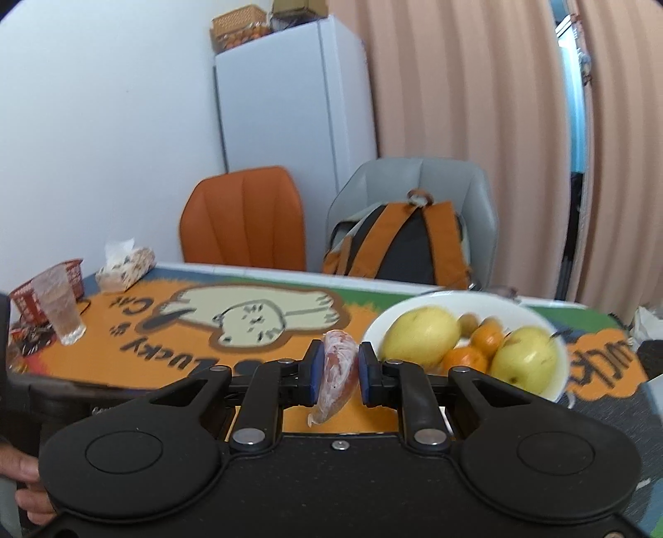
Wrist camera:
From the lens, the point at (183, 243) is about 103.7 centimetres away.
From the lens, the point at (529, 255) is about 131.4 centimetres away.
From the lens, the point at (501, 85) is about 105.9 centimetres away.
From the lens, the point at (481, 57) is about 103.0 centimetres away.
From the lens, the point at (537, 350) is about 21.3 centimetres away.
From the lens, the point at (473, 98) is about 113.5 centimetres away.
